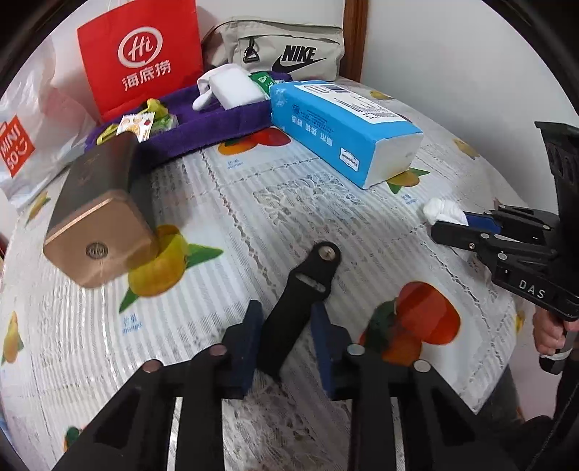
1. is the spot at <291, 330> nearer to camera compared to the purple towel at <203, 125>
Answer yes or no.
yes
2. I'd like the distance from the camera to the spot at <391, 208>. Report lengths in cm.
It's 17.5 centimeters away.
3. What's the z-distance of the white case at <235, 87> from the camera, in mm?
Looks like 236 millimeters.
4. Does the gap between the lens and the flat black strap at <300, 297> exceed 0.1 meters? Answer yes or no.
yes
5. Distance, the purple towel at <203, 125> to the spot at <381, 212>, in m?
Straight line: 0.200 meters.
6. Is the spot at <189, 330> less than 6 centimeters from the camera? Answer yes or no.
no
